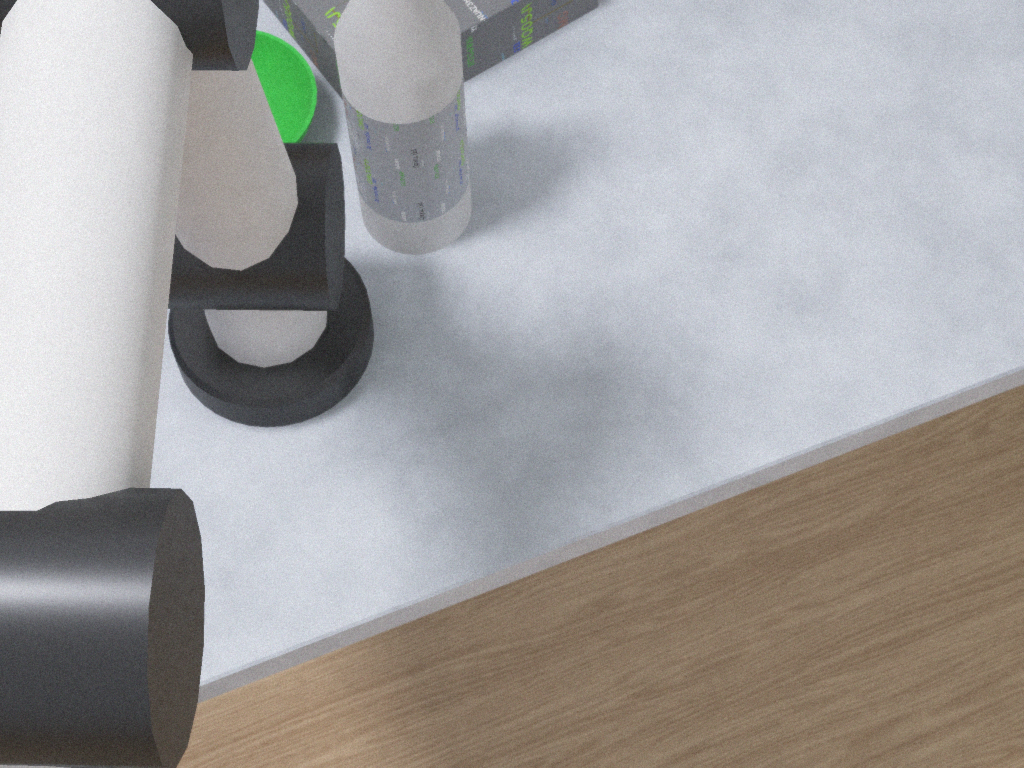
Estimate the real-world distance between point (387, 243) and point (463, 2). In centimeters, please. 18 centimetres.
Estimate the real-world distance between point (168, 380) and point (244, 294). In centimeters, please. 16 centimetres.
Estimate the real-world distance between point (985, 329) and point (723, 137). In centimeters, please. 23 centimetres.
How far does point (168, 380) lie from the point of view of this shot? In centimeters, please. 121 centimetres.
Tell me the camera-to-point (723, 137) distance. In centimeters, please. 130 centimetres.
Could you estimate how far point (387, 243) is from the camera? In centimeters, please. 125 centimetres.
